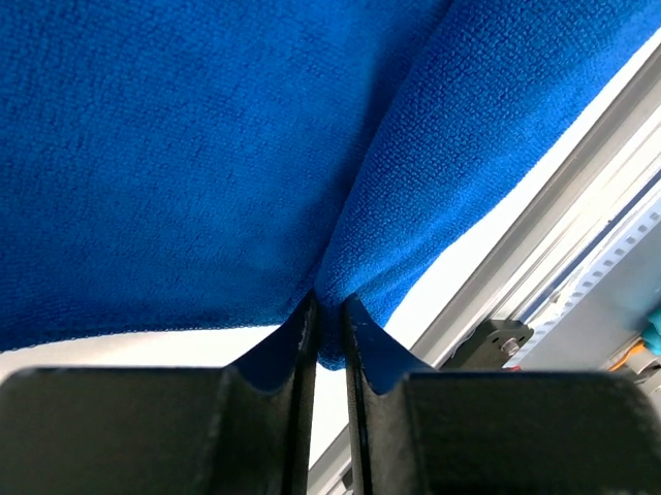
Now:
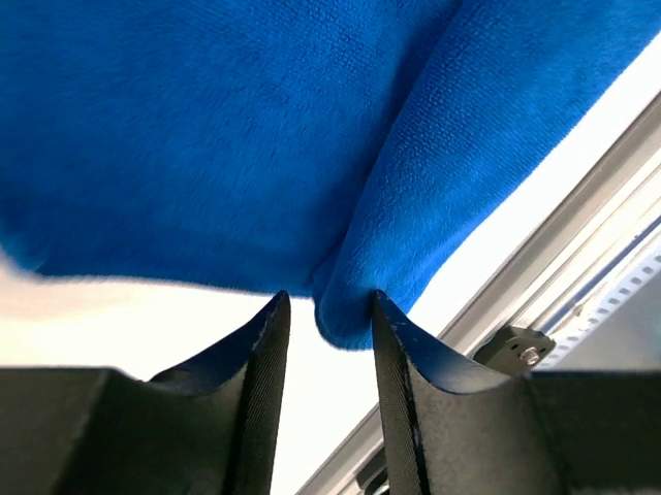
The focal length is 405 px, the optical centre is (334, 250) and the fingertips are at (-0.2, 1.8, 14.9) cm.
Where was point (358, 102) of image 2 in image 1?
[327, 111]
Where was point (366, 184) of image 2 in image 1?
[346, 200]
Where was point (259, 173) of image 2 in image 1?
[215, 199]
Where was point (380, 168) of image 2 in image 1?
[360, 184]
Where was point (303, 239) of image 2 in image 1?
[271, 264]
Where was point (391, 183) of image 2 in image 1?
[373, 201]
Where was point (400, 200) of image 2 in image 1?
[381, 223]
